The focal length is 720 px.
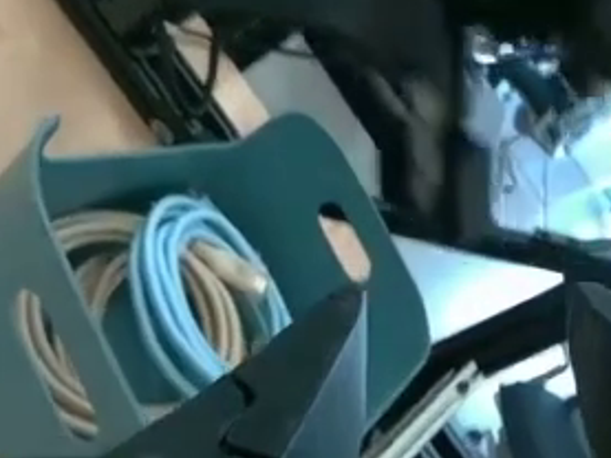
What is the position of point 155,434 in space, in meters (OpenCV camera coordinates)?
(-0.013, 0.018, 0.066)

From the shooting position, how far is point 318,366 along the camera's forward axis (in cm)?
7.9

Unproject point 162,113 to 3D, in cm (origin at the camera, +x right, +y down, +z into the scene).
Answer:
(-10.5, -8.7, 54.6)

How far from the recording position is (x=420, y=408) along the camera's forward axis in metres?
0.53

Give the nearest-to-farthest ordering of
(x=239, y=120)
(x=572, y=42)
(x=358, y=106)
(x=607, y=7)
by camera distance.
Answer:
(x=607, y=7) < (x=572, y=42) < (x=239, y=120) < (x=358, y=106)

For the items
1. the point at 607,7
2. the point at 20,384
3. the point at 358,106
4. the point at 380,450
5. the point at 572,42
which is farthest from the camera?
the point at 358,106

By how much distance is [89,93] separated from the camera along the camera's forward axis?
51.5 cm

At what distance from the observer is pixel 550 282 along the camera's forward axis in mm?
529

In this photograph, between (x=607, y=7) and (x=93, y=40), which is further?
(x=93, y=40)

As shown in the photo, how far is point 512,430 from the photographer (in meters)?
2.16

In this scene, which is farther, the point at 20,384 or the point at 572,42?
the point at 20,384

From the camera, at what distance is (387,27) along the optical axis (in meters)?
0.20

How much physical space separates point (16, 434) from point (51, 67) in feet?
0.91

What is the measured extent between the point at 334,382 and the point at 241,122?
0.59m

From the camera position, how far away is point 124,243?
1.368 ft

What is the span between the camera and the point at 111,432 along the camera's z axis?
0.889ft

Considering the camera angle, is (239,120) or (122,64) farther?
(239,120)

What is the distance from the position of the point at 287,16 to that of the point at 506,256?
358mm

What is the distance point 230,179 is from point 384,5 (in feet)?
0.94

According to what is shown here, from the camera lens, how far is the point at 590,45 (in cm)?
18.2

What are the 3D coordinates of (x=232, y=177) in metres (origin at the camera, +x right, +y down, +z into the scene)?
(-0.046, -0.034, 0.476)

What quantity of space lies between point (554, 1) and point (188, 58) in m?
0.45

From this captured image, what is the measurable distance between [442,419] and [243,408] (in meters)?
0.49
